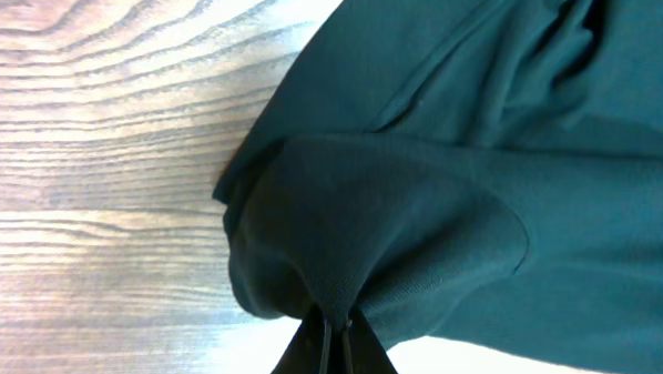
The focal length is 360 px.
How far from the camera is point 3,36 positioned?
0.190 metres

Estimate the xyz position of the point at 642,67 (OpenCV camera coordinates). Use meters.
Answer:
(0.183, -0.070, 0.207)

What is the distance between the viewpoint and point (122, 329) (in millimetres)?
233

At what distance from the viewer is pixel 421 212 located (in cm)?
20.8

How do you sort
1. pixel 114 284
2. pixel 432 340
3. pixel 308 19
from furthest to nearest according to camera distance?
pixel 432 340, pixel 114 284, pixel 308 19

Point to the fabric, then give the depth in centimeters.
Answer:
(427, 202), 20.8 centimeters

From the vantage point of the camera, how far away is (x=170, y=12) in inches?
7.60

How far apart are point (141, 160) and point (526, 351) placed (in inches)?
11.28

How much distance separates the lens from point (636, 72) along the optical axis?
0.682ft

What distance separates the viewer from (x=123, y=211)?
0.707 ft

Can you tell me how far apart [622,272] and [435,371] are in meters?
0.143

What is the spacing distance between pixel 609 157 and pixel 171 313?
294mm

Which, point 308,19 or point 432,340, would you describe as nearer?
point 308,19

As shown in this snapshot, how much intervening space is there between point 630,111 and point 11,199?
36.9cm

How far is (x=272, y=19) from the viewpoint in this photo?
197 mm

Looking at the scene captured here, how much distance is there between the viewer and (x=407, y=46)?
0.205 metres

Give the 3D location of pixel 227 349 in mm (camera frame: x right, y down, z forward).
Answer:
(-70, 109, 242)

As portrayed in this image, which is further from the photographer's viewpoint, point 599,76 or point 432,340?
point 432,340
